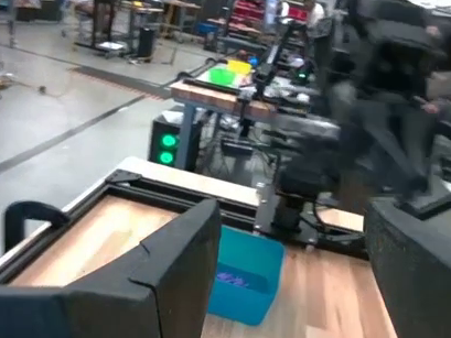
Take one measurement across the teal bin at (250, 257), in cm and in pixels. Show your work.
Physical size ≈ 13.3 cm
Edge pixels: (239, 320), (254, 236)
Apparent size = √((254 - 239)² + (320 - 236)²) = 85 px
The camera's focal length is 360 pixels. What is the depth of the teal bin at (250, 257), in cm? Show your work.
Distance from the camera = focal length · physical size / apparent size = 360 · 13.3 / 85 = 56.3 cm
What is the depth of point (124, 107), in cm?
396.0
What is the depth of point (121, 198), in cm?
71.7
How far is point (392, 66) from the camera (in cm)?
28.7
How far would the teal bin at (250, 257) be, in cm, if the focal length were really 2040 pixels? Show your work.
Distance from the camera = focal length · physical size / apparent size = 2040 · 13.3 / 85 = 319.2 cm
